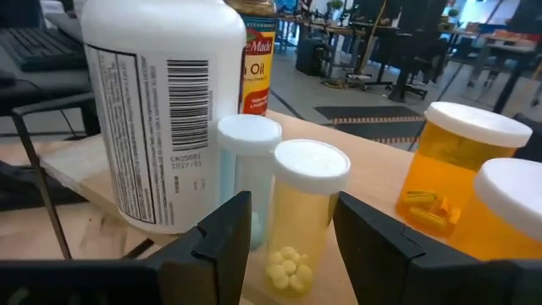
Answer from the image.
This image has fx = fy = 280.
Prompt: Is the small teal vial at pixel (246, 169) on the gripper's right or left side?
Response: Left

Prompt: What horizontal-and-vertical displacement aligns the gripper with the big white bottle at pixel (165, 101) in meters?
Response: Left by 0.049 m, then up by 0.038 m

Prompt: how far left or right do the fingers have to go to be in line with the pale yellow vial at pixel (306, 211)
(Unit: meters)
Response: Right by 0.002 m

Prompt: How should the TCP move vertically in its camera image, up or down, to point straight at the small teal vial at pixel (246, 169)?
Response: Up

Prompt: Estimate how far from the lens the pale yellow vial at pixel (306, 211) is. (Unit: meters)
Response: ~0.094 m

